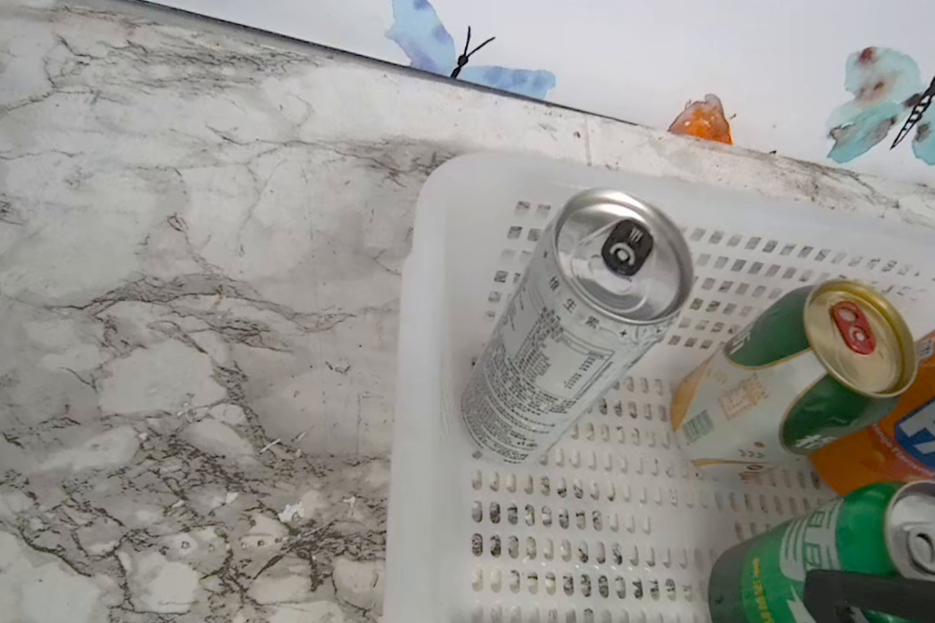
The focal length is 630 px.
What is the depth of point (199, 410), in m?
0.317
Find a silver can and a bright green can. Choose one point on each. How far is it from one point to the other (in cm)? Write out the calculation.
Silver can: pixel (604, 288), depth ≈ 21.5 cm
Bright green can: pixel (914, 529), depth ≈ 22.4 cm
Gap across the image ≈ 13.8 cm
Depth gap = 22.4 - 21.5 = 0.9 cm
Distance = sqrt(gap across the image^2 + depth gap^2) = sqrt(13.8^2 + 0.9^2) = 13.8 cm
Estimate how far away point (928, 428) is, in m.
0.291
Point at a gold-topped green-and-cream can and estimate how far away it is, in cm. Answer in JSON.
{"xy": [815, 370], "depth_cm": 26.5}
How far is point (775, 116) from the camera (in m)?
0.487
